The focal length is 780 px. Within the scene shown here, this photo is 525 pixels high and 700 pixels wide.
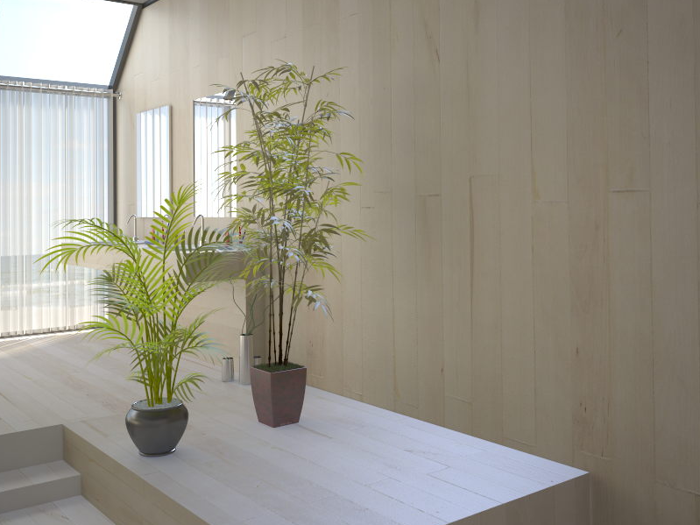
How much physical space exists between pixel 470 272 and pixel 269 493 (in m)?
1.29

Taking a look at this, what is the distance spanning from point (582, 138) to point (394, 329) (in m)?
1.46

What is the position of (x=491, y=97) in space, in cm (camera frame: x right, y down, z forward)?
(62, -72, 333)

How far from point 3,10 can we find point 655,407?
1602 centimetres

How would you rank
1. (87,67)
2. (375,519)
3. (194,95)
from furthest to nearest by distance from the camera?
(87,67) → (194,95) → (375,519)

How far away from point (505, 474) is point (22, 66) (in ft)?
50.3

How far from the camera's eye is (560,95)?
3.04 meters

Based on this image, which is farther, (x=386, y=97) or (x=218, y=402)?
(x=218, y=402)

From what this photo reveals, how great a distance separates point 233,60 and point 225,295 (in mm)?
1583

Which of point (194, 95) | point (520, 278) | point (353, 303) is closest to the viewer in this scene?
point (520, 278)

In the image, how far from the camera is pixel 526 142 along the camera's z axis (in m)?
3.19

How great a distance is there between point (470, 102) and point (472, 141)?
179mm

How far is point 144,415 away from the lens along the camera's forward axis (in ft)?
10.8

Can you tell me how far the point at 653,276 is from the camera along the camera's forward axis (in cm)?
276

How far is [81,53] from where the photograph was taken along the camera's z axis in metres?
16.1

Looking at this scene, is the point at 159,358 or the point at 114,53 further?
the point at 114,53

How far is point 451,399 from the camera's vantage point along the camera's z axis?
3.65 m

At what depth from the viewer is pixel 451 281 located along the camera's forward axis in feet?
11.8

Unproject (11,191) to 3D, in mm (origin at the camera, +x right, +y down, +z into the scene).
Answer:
(-2758, -585, 6429)

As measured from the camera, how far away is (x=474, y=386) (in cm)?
352

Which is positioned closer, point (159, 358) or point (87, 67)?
point (159, 358)

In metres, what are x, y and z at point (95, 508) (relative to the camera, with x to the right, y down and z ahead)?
(-1.11, 1.06, 3.53)

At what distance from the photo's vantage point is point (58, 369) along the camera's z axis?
524 centimetres
